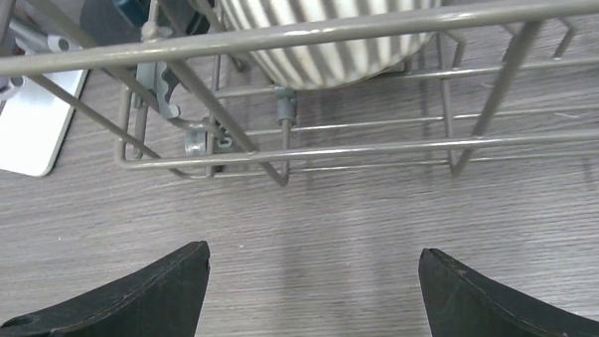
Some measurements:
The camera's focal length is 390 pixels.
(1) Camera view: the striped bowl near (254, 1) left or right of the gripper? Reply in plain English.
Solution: Left, judging by the image.
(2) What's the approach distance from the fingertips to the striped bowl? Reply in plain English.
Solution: About 2.8 inches along the axis.
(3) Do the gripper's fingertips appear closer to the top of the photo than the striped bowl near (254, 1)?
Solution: No.
